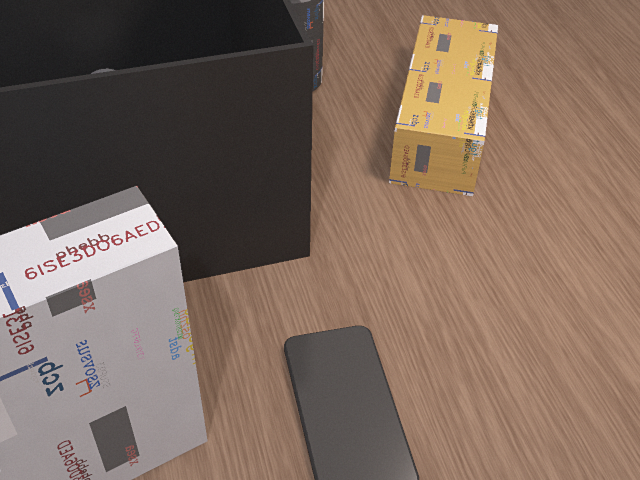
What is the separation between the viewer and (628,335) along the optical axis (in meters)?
0.685

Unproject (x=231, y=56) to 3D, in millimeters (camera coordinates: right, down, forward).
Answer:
(-61, -127, 569)

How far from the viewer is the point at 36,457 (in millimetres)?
511

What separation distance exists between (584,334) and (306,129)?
287 mm

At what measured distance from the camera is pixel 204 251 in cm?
69.6

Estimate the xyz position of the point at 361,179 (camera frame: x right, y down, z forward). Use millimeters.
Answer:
(41, -60, 812)

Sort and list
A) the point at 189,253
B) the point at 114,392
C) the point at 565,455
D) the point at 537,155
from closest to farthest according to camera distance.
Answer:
the point at 114,392, the point at 565,455, the point at 189,253, the point at 537,155

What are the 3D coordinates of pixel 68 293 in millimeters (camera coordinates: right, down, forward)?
(-133, 28, 435)

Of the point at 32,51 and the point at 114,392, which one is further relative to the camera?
the point at 32,51

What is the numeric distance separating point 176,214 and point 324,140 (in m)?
0.244

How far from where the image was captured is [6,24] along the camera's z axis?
32.10 inches

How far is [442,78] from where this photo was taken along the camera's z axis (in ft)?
2.665

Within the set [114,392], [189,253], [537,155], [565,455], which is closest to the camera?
[114,392]

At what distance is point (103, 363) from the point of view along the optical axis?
487mm

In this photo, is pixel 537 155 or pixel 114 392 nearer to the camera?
pixel 114 392

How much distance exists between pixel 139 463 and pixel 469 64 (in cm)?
50.2

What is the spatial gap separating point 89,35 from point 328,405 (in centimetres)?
47.3

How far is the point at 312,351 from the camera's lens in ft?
2.157

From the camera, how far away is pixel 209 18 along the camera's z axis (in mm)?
876

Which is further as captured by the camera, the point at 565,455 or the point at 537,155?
the point at 537,155

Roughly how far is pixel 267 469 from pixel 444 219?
11.88 inches

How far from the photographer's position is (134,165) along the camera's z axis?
61.0 cm

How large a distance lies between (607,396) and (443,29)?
0.426 m
